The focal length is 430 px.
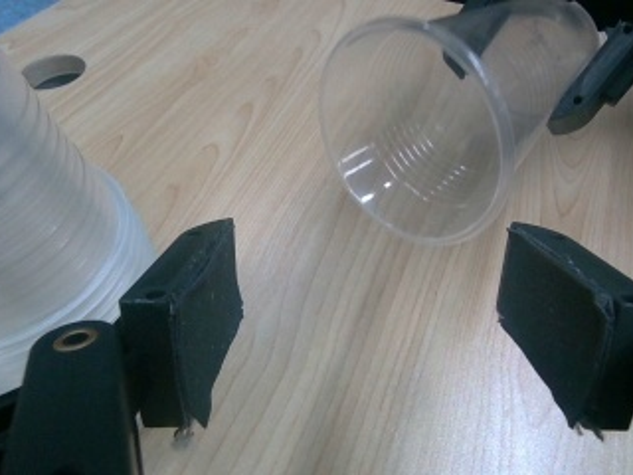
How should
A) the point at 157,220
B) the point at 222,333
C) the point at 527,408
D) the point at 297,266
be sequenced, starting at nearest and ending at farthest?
the point at 222,333 → the point at 527,408 → the point at 297,266 → the point at 157,220

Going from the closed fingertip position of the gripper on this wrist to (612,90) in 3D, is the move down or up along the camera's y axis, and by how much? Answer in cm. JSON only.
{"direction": "up", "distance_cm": 5.9}

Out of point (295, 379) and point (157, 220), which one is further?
point (157, 220)

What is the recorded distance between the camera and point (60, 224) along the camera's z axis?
0.359 feet

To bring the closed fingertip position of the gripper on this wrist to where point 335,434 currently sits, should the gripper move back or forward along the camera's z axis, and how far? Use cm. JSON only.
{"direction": "forward", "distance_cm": 6.5}

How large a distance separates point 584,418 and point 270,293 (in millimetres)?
164

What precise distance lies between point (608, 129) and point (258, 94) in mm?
251

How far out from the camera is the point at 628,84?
0.491ft

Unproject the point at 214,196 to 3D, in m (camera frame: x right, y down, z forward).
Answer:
(-0.061, -0.024, 0.259)

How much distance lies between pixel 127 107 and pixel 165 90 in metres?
0.031

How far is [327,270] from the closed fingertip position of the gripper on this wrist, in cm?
11.5

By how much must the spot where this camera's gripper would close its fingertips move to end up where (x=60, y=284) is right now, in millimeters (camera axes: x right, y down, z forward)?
(-81, 6, 1)

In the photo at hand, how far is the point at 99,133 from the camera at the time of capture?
0.973 ft

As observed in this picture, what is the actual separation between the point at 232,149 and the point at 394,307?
5.96 inches

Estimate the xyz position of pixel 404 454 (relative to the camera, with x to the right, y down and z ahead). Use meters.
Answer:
(0.036, 0.088, 0.172)

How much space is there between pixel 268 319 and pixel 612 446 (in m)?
0.157

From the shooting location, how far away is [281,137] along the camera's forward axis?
291mm

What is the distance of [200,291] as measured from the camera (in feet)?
0.263

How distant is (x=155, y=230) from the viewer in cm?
24.5

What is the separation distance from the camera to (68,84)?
1.172 feet

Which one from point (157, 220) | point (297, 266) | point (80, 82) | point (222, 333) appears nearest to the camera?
point (222, 333)

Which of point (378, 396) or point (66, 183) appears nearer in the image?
point (66, 183)

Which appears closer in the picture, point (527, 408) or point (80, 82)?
point (527, 408)

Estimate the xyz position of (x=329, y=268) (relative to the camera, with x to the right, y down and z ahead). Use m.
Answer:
(0.007, 0.016, 0.227)

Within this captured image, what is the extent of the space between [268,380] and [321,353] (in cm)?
2.7

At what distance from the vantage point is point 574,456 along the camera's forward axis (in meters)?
0.169

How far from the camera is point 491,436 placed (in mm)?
175
